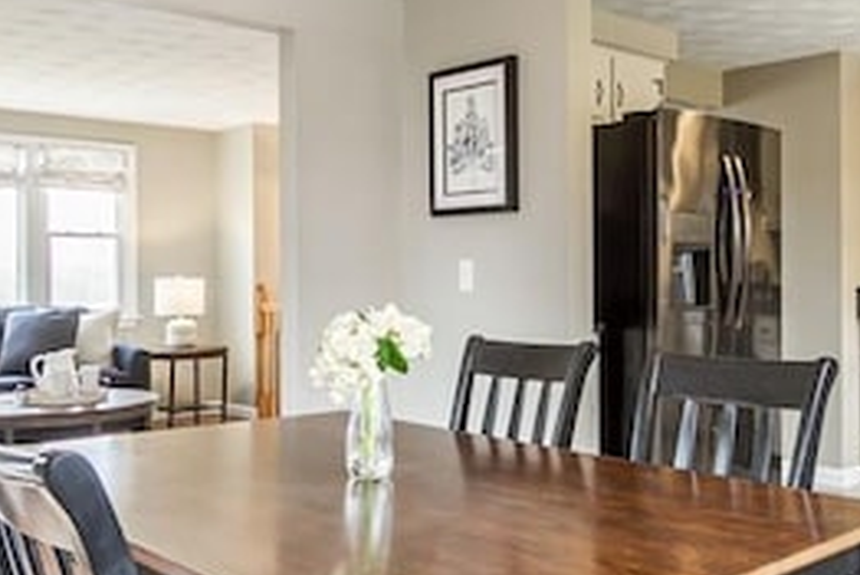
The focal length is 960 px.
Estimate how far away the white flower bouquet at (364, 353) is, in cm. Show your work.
Endpoints: (311, 378), (428, 324)
Actual size ~ 23.1 cm
Size in pixels = sqrt((428 - 311)**2 + (378 - 324)**2) = 129 px
Depth = focal length * actual size / size in pixels = 960 * 23.1 / 129 = 171.9 cm
